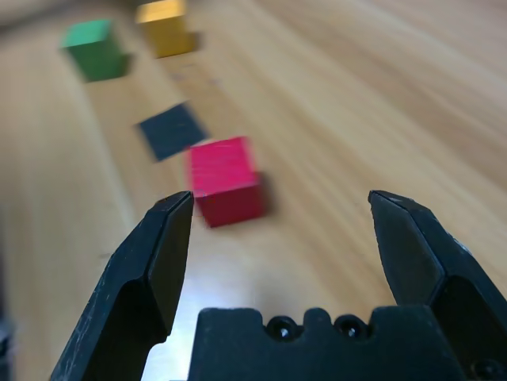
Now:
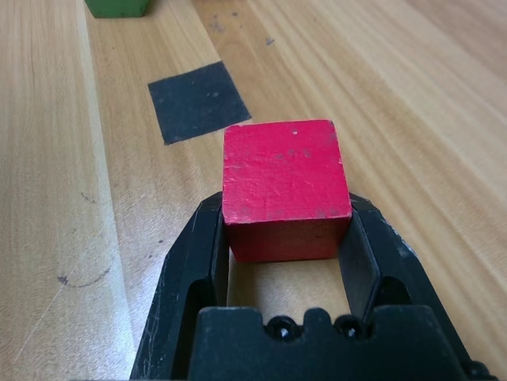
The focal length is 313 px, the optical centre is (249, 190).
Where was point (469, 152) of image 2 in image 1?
[352, 138]
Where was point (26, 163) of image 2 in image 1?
[59, 191]
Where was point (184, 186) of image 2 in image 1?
[172, 188]
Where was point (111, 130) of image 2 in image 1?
[115, 160]
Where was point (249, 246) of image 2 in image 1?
[216, 211]
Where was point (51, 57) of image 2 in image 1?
[59, 115]
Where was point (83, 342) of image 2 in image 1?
hidden
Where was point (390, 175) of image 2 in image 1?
[303, 160]
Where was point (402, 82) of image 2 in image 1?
[310, 98]
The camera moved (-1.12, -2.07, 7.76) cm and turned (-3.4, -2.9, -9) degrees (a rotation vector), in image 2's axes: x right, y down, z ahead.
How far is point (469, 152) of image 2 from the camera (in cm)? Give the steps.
In image 1: (352, 138)
Lens distortion: small
Without the rotation = (352, 138) rotated by (3.4, 2.9, 9) degrees = (380, 136)
Parallax in x = 380 − 469 = -89 px
Pixels from centre = 380 − 249 = 131 px
Depth = (focal length × move right − pixels from centre × move ahead) / parallax = (313 × (-1.12) − 131 × 7.76) / (-89) = (-350.56 − 1016.56) / (-89) = -1367.12 / (-89) = 15.4 cm
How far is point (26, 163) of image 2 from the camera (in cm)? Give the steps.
In image 1: (59, 191)
Lens distortion: small
Without the rotation = (59, 191) rotated by (3.4, 2.9, 9) degrees = (83, 145)
Parallax in x = 83 − 26 = 57 px
Pixels from centre = 83 − 249 = -166 px
Depth = (focal length × move right − pixels from centre × move ahead) / parallax = (313 × (-1.12) − (-166) × 7.76) / 57 = (-350.56 − (-1288.16)) / 57 = 937.6 / 57 = 16.4 cm
